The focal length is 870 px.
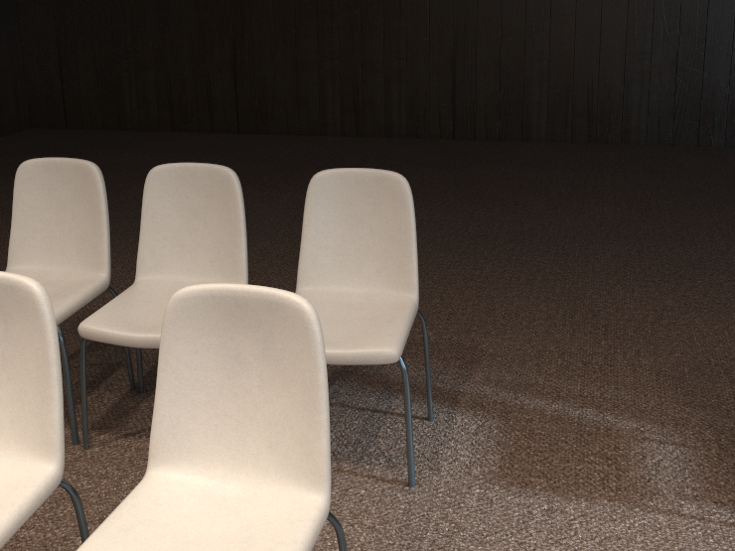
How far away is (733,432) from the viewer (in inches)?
121

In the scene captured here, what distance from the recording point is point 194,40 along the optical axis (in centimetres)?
828

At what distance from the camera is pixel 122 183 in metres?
6.64

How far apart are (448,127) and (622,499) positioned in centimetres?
565

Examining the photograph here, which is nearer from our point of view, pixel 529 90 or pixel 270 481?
pixel 270 481

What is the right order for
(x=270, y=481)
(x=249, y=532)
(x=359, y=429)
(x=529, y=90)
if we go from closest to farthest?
1. (x=249, y=532)
2. (x=270, y=481)
3. (x=359, y=429)
4. (x=529, y=90)

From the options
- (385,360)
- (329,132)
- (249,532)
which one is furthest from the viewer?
(329,132)

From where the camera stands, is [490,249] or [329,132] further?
[329,132]

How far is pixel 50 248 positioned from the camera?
10.9 feet

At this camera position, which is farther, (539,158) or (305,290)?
(539,158)

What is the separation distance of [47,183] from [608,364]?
232 centimetres

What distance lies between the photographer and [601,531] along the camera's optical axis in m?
2.57

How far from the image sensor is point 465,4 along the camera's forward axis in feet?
24.8

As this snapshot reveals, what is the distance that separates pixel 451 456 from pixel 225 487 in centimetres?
115

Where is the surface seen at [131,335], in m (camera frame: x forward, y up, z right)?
(2.78, -0.19, -0.75)

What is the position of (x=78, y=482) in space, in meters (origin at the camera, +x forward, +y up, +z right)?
(2.84, -0.65, -0.92)

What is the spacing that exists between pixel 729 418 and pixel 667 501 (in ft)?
2.01

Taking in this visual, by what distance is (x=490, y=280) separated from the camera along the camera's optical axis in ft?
14.7

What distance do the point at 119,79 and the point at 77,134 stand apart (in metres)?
0.69

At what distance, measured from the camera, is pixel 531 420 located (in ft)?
10.4

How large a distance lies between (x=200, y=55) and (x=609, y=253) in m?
4.99

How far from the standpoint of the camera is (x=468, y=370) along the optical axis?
354 centimetres

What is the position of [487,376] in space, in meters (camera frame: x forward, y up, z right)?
(3.49, -0.39, 0.47)
